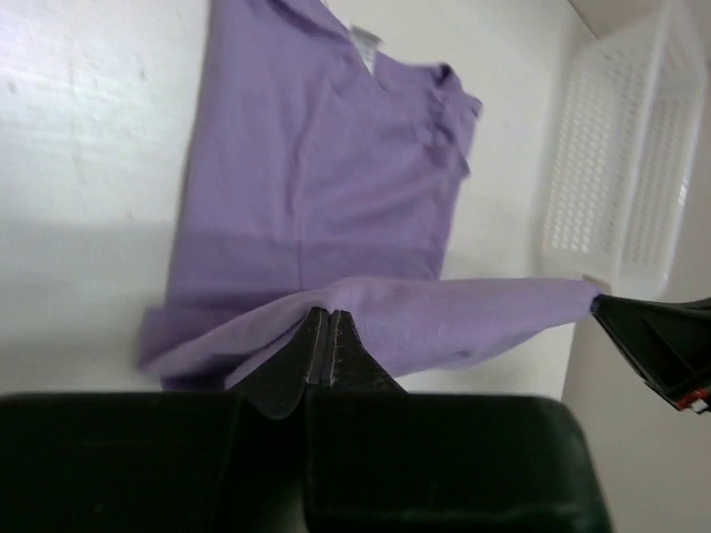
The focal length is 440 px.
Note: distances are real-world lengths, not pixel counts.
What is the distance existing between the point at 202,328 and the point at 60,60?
15.5cm

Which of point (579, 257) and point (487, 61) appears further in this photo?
point (579, 257)

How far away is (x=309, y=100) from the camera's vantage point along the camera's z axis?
297 millimetres

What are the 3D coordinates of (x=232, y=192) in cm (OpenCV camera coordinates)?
(-7.1, -4.8, 27.0)

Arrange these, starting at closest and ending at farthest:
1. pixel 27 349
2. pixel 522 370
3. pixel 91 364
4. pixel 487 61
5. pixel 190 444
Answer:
pixel 190 444 < pixel 27 349 < pixel 91 364 < pixel 487 61 < pixel 522 370

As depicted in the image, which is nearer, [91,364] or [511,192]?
[91,364]

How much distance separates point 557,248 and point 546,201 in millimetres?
63

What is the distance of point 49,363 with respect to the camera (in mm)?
218

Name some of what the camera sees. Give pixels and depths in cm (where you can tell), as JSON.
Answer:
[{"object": "pinched hem", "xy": [444, 317]}, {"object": "basket", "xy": [617, 166], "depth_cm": 49.8}, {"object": "flat shirt", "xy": [322, 146], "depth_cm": 31.1}]

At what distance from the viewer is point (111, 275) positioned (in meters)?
0.231

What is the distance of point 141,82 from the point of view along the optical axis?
22.6cm

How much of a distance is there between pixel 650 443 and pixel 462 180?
0.526 metres

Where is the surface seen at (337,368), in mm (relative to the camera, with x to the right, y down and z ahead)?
(-2, 20, 92)

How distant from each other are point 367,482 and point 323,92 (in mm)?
308

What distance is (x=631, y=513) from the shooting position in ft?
2.144

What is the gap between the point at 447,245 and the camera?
17.09 inches

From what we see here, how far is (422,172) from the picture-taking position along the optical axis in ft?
1.280

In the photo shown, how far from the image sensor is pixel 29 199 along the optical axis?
0.202 m
